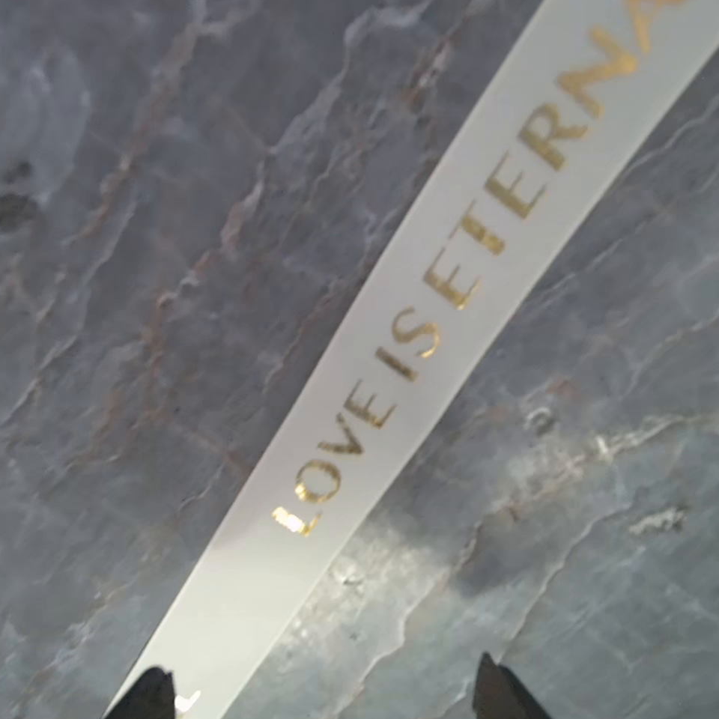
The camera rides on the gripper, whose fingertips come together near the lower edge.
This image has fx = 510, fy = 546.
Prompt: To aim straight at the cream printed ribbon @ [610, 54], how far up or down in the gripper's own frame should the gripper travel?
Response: 9.8cm up

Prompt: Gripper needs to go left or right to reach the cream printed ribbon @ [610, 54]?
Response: right

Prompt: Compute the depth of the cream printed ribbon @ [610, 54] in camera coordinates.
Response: 7.9cm

